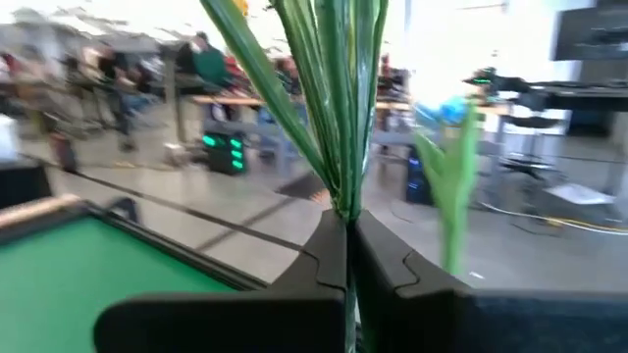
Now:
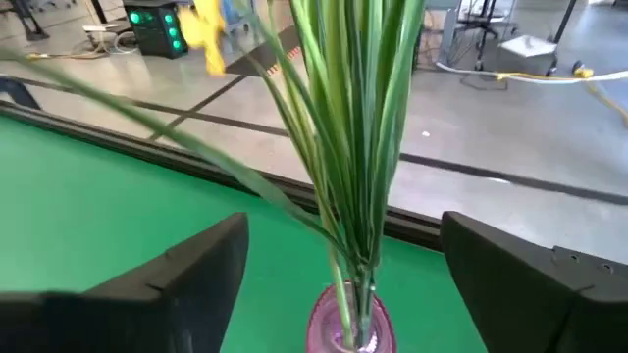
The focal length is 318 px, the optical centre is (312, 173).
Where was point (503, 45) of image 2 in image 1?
[550, 191]
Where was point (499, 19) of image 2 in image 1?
[544, 166]
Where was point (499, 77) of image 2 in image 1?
[552, 223]
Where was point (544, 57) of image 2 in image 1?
[597, 207]
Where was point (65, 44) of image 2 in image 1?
[148, 157]
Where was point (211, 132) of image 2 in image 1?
[255, 248]
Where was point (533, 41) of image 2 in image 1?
[583, 190]
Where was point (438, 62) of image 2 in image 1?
[484, 202]
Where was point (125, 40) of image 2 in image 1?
[196, 158]
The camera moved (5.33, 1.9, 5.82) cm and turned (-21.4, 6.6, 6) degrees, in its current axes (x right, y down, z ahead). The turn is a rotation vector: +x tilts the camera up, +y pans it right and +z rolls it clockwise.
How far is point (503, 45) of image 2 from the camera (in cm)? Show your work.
Same point in image 1: (550, 191)
Lens distortion: small
Without the rotation = (550, 191) rotated by (21.4, -6.6, -6) degrees = (504, 49)
Parallax in y = 49 − 45 = 4 px, too small to triangulate
Estimated depth ≈ 261.9 cm
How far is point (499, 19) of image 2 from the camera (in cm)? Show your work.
Same point in image 1: (544, 166)
Lens distortion: small
Without the rotation = (544, 166) rotated by (21.4, -6.6, -6) degrees = (502, 22)
Parallax in x = 502 − 499 = 3 px, too small to triangulate
Estimated depth ≈ 317.2 cm
